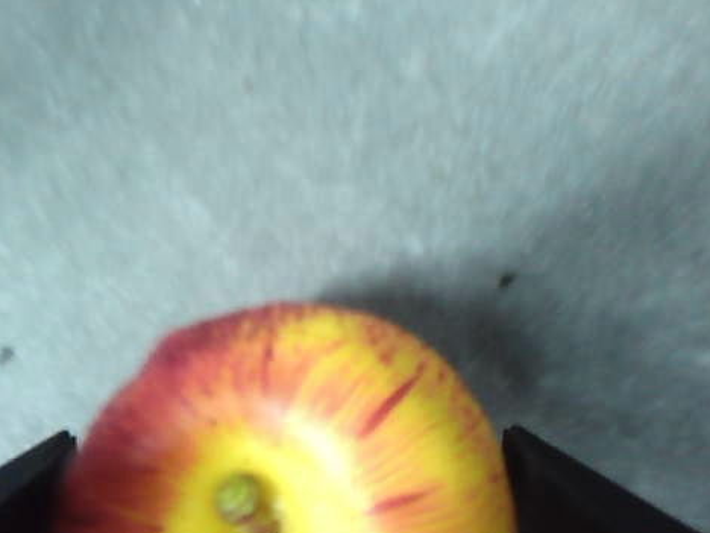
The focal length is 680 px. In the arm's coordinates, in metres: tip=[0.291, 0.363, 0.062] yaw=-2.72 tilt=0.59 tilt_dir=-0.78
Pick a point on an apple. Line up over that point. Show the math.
Apple: at (289, 486)
Where the gripper would land: (295, 450)
Error right in the picture: about 0.005 m
Error up in the picture: about -0.002 m
Picture right, in the arm's axes = (cos(yaw), sin(yaw)) = (cos(-2.72), sin(-2.72)) = (-0.912, -0.409)
Picture up, in the arm's axes = (-sin(yaw), cos(yaw)) = (0.409, -0.912)
Move = error right * picture right + error up * picture up = 0.005 * (-0.912, -0.409) + (-0.002) * (0.409, -0.912) = (-0.005, 0.000) m
New position = tip + move = (0.291, 0.363) + (-0.005, 0.000) = (0.286, 0.363) m
Distance to move = sqrt((-0.005)^2 + 0.000^2) = 0.005 m
Lined up before the move (within 0.02 m)? 0.005 < 0.02, so yes
